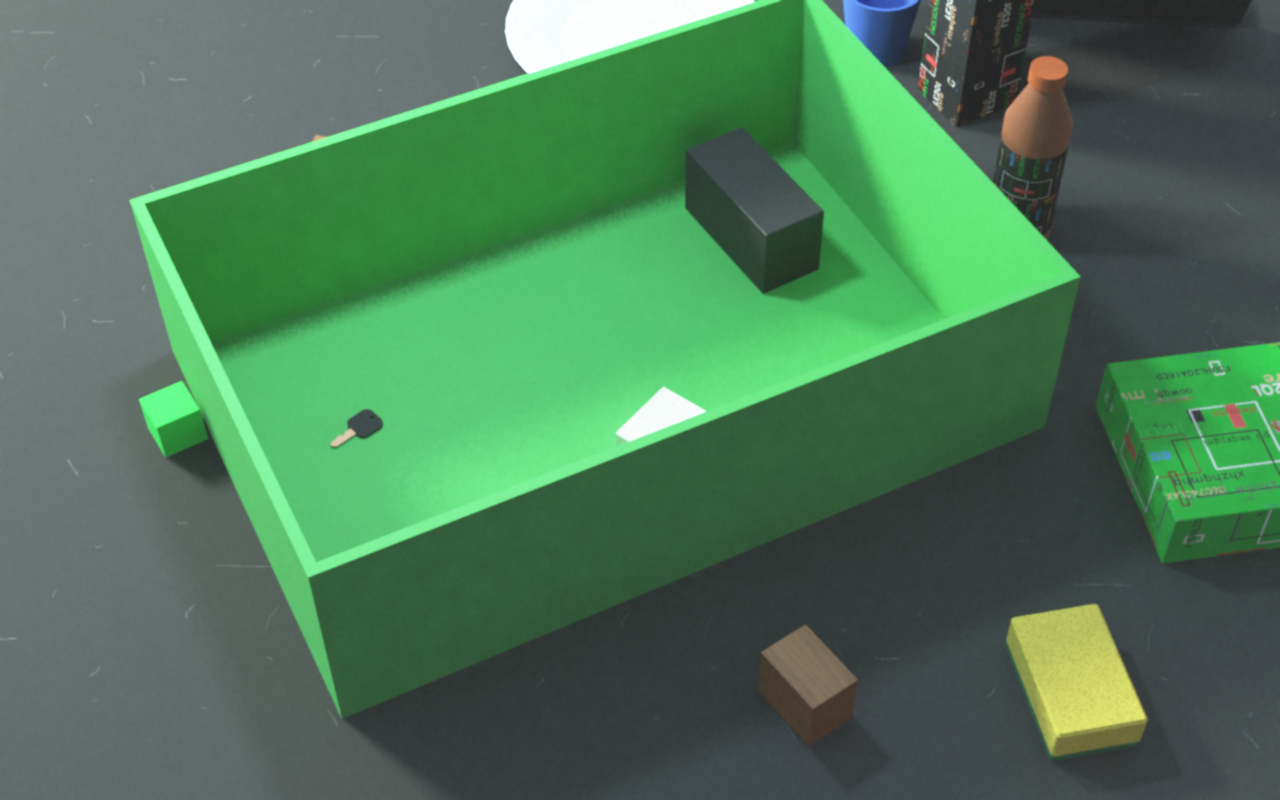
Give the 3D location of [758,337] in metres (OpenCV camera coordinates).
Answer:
(0.099, -0.052, 1.564)

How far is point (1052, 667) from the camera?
1309 millimetres

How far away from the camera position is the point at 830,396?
1.33 m

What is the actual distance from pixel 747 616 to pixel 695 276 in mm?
355

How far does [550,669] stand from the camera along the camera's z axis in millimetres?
1351

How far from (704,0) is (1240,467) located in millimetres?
749

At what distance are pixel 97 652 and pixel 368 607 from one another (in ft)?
0.81

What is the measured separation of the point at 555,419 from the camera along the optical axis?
4.939 feet

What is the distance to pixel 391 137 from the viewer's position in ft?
4.92

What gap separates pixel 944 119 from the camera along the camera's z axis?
1.75 meters

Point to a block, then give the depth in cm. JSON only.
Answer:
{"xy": [173, 419], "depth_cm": 146.4}

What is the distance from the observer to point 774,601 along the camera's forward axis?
1.39 meters

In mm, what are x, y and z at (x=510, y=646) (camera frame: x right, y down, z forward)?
(-94, 180, 1361)

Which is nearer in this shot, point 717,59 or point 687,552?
point 687,552

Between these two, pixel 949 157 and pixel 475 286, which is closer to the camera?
pixel 949 157

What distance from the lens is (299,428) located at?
1501mm

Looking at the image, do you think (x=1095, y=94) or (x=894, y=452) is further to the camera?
(x=1095, y=94)

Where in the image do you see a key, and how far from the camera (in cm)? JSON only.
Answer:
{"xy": [360, 427], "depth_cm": 149.7}

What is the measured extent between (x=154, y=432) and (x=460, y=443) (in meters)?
0.24
